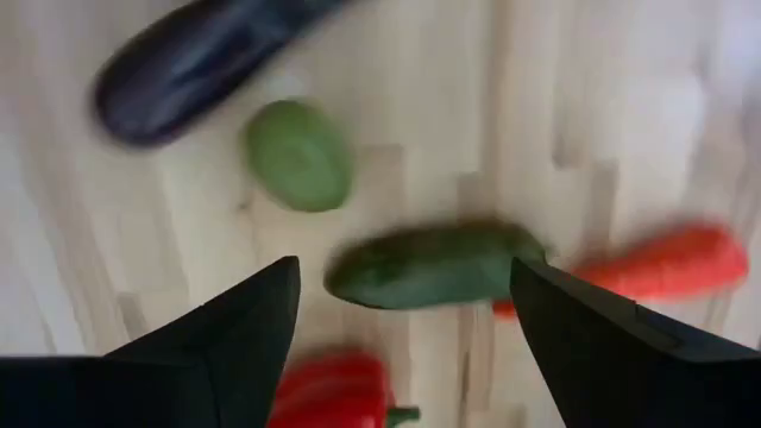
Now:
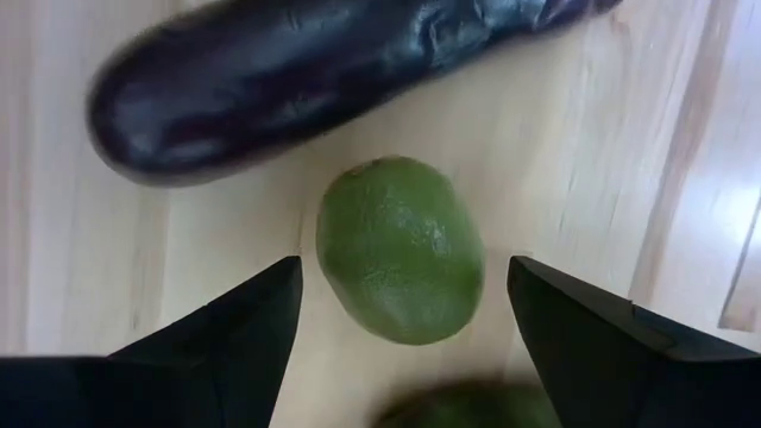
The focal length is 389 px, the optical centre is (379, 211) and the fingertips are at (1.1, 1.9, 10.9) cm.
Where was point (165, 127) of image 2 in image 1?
[143, 112]
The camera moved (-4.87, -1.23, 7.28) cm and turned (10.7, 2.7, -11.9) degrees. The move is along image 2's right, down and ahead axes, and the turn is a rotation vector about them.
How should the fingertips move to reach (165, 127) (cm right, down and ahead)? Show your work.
Same point in image 1: (143, 112)
Lens distortion: small, but the parallax is too slight for a reliable depth
Depth by eye ~ 9.4 cm
Right of the camera = (x - centre x) * depth / focal length = (165 - 379) * 9.4 / 389 = -5.2 cm
Down from the camera = (y - centre y) * depth / focal length = (127 - 211) * 9.4 / 389 = -2.0 cm
Offset = (right, down, depth) - fingertips = (-5.2, -2.0, 9.4) - (1.1, 1.9, 10.9) = (-6.3, -3.9, -1.5) cm
Between the fingers? no
